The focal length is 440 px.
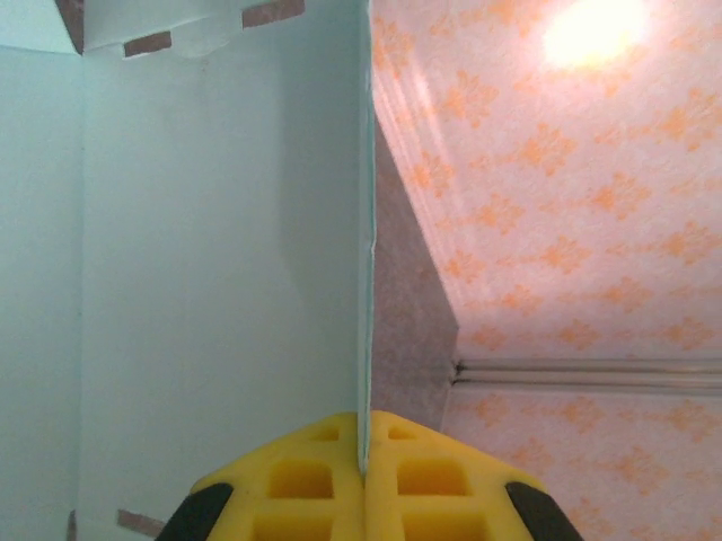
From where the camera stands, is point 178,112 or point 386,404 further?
point 386,404

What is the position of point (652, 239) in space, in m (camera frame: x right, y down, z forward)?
(0.314, -0.030, 0.479)

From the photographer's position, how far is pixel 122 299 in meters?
0.14

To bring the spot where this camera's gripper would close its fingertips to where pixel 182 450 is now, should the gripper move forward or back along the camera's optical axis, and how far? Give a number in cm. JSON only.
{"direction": "forward", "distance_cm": 4.3}

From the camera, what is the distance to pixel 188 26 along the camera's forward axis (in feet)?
0.44

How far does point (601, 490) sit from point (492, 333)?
235 mm

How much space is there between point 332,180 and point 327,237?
1.6cm

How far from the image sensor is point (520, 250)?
1.777 feet

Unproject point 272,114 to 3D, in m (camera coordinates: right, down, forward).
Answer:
(-0.027, -0.045, 0.128)

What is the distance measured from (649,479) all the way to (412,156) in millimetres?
464

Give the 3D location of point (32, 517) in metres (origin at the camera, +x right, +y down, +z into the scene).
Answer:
(-0.110, 0.083, 0.145)

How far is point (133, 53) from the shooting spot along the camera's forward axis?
0.461ft

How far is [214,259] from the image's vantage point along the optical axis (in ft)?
0.43

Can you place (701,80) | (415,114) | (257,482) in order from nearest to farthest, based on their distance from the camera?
(257,482), (701,80), (415,114)

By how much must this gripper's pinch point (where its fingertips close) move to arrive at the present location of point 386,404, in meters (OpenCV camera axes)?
(0.020, 0.100, 0.339)

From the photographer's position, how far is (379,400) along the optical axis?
42.1 centimetres

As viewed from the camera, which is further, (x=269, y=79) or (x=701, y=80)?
(x=701, y=80)

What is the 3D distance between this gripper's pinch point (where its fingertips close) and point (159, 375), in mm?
80

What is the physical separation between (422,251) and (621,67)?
0.28m

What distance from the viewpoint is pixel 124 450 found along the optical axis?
0.14 metres

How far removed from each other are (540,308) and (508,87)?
30.4 centimetres

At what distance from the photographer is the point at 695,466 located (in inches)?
19.70

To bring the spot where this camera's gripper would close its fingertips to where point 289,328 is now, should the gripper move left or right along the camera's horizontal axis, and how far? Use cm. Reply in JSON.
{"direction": "left", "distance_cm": 2.2}

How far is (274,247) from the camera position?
0.415 ft

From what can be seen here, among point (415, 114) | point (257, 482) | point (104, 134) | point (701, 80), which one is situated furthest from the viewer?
point (415, 114)

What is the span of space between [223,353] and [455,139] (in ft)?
1.31

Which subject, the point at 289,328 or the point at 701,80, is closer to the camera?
the point at 289,328
